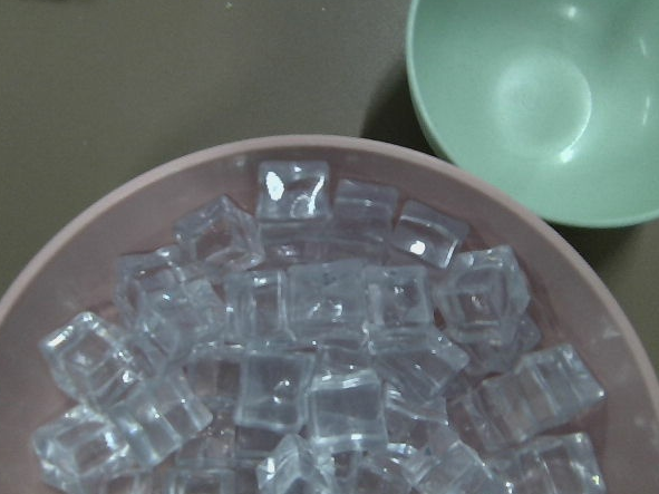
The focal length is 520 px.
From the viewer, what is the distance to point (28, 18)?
0.25 metres

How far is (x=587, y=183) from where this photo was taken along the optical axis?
22.8 centimetres

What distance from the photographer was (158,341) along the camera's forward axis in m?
0.17

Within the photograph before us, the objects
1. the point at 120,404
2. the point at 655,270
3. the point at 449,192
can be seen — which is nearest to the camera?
the point at 449,192

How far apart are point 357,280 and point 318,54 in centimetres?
13.3

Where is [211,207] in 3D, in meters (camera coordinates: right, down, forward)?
(-0.039, -0.013, 0.168)

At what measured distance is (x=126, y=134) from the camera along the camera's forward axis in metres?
0.25

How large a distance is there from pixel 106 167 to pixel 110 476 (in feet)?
0.46

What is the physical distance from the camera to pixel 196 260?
0.578 ft

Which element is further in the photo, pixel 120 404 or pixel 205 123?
pixel 205 123

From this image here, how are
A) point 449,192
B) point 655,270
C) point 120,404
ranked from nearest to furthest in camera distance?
point 449,192, point 120,404, point 655,270

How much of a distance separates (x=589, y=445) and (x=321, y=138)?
12.4cm

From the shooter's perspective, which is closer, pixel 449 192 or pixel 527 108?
pixel 449 192

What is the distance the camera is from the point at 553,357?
163 millimetres

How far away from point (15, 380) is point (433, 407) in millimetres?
136

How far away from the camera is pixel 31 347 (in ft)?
0.52

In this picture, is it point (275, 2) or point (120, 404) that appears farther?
point (275, 2)

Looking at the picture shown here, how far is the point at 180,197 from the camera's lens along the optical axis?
16.0 centimetres

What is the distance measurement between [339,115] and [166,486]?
174mm

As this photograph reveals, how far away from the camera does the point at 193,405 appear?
6.90 inches

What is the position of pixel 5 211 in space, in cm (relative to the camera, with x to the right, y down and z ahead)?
(-15.5, -1.7, 24.5)

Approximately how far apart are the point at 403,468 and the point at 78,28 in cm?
25.0

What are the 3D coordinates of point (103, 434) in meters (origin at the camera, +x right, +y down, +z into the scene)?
(-0.076, 0.063, 0.171)
